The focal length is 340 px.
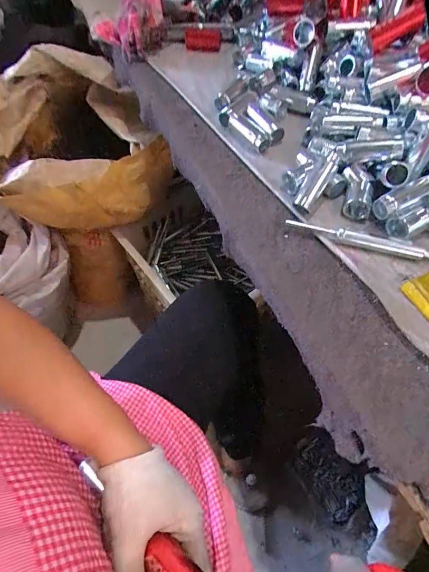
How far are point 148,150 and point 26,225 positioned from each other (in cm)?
39.2

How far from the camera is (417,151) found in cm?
37.5

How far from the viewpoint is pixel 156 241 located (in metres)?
0.894

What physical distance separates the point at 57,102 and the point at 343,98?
26.14 inches

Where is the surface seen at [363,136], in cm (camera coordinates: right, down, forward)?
(17.7, -17.7, 40.7)

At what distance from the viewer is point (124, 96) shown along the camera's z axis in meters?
0.748

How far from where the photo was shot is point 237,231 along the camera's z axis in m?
0.412

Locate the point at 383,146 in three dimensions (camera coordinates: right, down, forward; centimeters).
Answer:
(19.0, -15.6, 38.7)

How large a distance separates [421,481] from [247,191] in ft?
1.111

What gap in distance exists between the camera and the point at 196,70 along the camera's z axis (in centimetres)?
65.5

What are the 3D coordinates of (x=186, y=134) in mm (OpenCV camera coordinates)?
(-42, -224, 513)

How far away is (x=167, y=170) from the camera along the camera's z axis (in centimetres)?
67.3

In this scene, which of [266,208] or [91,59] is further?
[91,59]

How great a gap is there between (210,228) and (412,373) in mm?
668

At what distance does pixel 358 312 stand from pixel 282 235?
117 mm

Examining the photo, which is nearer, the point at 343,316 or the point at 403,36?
the point at 343,316

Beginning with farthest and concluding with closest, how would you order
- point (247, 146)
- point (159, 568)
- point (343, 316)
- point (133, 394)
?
point (247, 146)
point (133, 394)
point (343, 316)
point (159, 568)

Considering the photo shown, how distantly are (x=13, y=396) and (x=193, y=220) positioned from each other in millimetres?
665

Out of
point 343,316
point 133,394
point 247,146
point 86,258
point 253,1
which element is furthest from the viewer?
point 86,258

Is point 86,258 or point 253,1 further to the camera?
point 86,258

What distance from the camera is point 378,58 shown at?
45.1 cm

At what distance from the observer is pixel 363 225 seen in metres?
0.395

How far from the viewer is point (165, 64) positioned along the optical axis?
2.098ft
